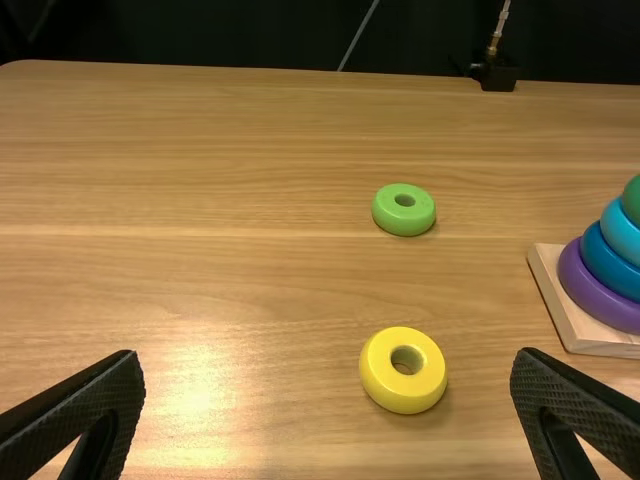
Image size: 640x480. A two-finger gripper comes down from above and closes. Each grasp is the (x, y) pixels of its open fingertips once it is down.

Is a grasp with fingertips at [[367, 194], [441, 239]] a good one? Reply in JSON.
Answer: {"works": true}

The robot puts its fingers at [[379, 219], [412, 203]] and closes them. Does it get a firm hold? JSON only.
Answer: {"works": false, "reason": "too_narrow"}

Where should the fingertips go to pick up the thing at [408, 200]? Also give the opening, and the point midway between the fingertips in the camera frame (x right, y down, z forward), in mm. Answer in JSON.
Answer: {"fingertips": [[359, 206], [446, 225]], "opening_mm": 73, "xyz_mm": [66, -19, 327]}

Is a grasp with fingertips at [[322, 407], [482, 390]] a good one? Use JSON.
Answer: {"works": true}

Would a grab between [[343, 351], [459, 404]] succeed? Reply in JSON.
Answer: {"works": true}

